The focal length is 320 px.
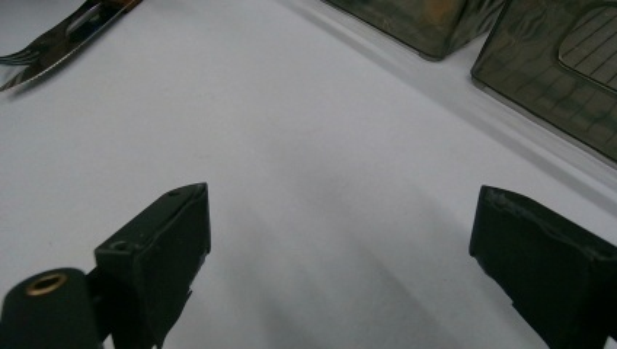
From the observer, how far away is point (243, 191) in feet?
0.480

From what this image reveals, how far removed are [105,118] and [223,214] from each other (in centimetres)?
9.6

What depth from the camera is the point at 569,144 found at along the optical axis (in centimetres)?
16.7

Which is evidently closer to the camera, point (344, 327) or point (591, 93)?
point (344, 327)

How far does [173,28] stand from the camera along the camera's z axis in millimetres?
230

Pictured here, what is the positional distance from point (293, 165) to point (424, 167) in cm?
6.5

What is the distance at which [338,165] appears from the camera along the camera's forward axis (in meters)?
0.156

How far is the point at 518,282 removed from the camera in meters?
0.076

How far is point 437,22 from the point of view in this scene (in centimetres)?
19.2

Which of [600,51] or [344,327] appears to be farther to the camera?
[600,51]

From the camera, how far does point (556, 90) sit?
161 mm

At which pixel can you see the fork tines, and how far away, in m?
(45, 48), 0.202 m

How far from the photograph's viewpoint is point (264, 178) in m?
0.151

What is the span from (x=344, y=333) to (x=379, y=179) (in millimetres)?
70

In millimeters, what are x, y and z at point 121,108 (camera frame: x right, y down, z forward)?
(-106, -38, 179)

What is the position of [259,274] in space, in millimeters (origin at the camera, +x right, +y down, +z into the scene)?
(-19, 39, 124)

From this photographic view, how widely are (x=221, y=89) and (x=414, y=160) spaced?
118mm

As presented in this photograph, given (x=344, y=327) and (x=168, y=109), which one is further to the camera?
(x=168, y=109)
